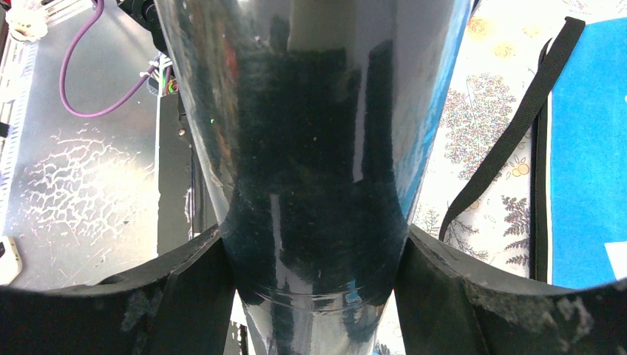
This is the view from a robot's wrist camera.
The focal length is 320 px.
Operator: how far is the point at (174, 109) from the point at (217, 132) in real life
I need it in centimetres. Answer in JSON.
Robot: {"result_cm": 49.1}
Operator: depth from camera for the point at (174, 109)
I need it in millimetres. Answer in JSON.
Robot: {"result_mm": 500}
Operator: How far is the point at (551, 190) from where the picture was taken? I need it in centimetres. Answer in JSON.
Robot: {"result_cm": 28.4}
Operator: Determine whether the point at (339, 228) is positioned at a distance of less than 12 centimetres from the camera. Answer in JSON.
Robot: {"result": true}
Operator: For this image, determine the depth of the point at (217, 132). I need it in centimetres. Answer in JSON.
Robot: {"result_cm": 6.4}
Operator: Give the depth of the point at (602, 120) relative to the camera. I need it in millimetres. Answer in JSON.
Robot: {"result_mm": 286}
